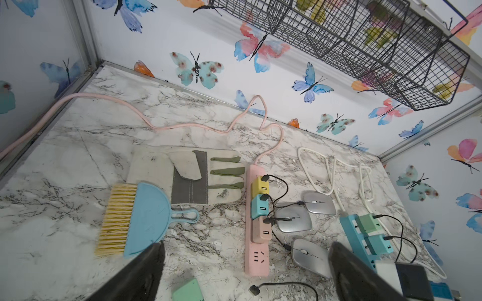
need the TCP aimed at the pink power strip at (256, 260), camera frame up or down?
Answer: down
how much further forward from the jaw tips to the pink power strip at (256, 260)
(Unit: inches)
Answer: 5.7
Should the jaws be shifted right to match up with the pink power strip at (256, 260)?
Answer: yes
